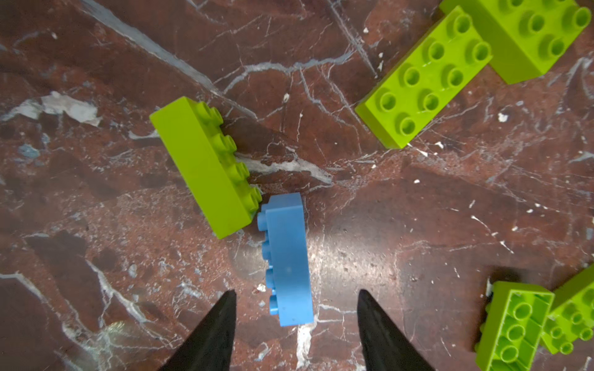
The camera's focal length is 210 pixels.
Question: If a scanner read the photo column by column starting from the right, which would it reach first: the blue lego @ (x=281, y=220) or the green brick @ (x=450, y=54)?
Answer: the green brick

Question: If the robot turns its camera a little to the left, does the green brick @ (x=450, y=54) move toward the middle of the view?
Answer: no

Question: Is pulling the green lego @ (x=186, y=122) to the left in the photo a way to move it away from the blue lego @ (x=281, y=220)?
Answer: yes

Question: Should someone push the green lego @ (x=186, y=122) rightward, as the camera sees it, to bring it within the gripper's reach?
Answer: yes

